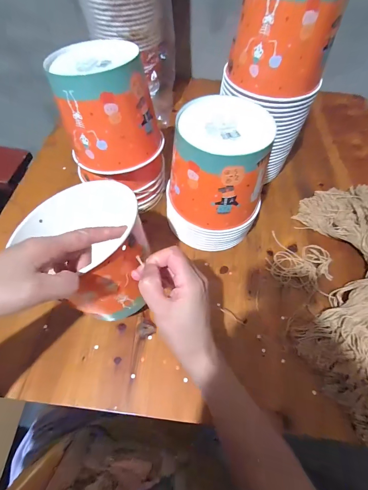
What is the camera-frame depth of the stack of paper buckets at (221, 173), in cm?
40.7
